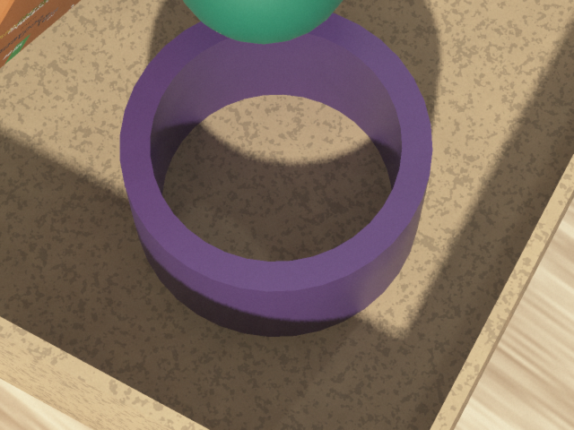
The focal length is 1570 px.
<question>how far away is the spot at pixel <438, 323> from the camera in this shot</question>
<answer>503mm.</answer>
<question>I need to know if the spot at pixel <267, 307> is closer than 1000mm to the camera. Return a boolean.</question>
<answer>True</answer>
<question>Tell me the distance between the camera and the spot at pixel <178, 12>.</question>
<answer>543mm.</answer>
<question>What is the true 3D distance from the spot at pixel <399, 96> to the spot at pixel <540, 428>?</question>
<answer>114mm.</answer>
